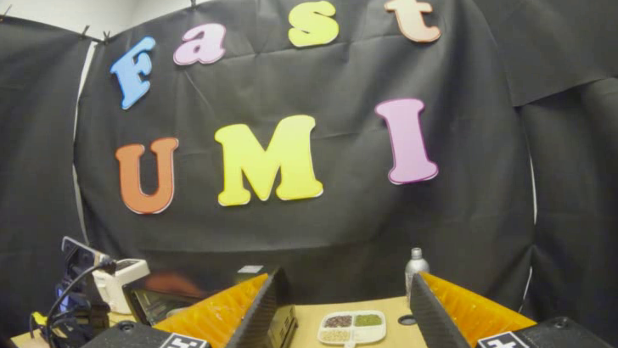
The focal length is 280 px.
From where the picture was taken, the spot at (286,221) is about 85.2 centimeters away.
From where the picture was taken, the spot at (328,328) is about 55.4 centimeters away.
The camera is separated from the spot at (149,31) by 94.9 centimeters.
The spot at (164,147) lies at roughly 92.3 centimeters from the camera.
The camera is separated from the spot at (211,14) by 95.7 centimeters.
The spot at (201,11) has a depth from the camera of 96.6 centimeters.
